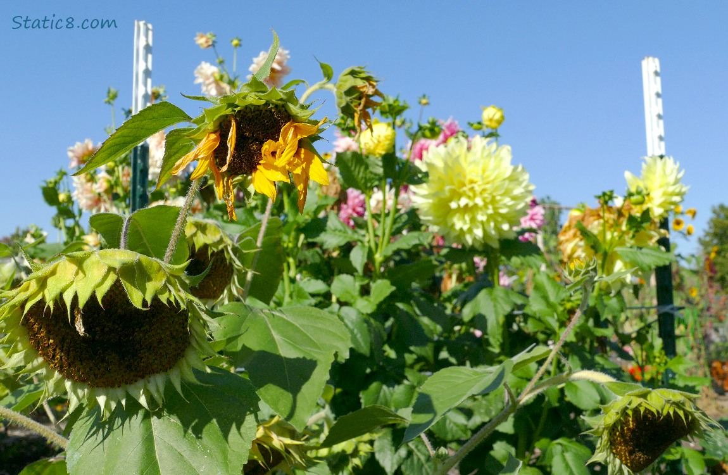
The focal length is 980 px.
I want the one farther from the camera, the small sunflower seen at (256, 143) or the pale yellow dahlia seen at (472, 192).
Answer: pale yellow dahlia
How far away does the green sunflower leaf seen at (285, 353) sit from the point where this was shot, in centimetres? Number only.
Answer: 120
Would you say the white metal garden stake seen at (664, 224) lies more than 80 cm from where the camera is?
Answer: yes
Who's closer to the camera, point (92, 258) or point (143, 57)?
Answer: point (92, 258)
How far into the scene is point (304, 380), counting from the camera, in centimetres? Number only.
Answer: 118
